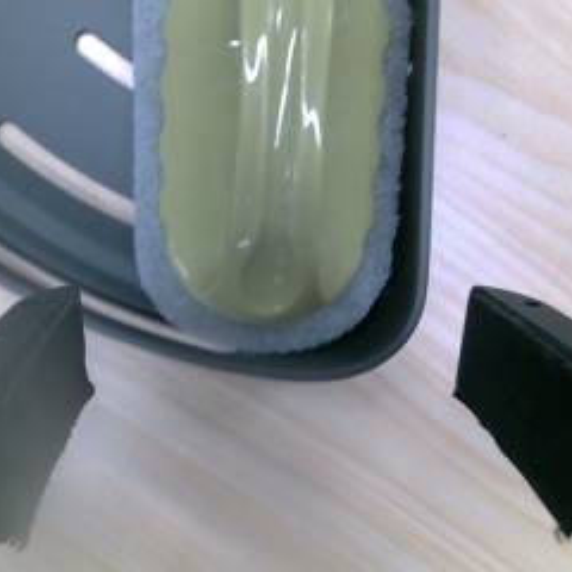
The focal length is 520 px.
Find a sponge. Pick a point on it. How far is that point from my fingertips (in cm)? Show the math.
Where the fingertips would meet: at (266, 315), depth: about 11.2 cm
Sponge: at (258, 313), depth: about 14.7 cm
Forward = object depth - fingertip depth = 14.7 - 11.2 = 3.5 cm
Right of the fingertips: about 0.1 cm
Down from the fingertips: about 0.1 cm
Straight-line distance = sqrt(forward^2 + right^2 + down^2) = sqrt(3.5^2 + 0.1^2 + 0.1^2) = 3.5 cm
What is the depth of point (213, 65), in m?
0.138
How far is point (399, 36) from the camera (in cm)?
14.2
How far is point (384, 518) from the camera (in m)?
0.200
